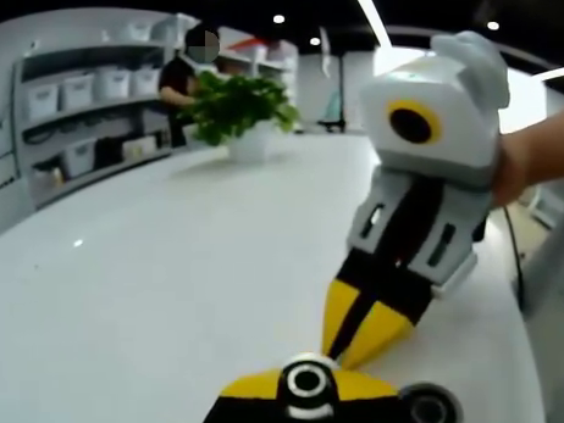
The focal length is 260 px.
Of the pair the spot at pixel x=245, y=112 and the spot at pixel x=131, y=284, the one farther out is the spot at pixel x=245, y=112.
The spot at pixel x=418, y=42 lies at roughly three thousand seven hundred twenty-one millimetres from the camera.
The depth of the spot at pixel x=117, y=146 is one thousand nine hundred fifty-nine millimetres.
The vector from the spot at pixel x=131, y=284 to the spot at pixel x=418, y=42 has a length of five thousand five hundred eighty millimetres.
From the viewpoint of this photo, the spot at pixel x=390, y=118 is one hundred sixteen millimetres away.
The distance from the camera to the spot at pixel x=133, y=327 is one hundred sixty-seven millimetres.
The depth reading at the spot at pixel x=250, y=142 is seven hundred fifty-one millimetres.
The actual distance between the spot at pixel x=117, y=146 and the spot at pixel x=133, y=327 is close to two thousand three hundred fifty-six millimetres.
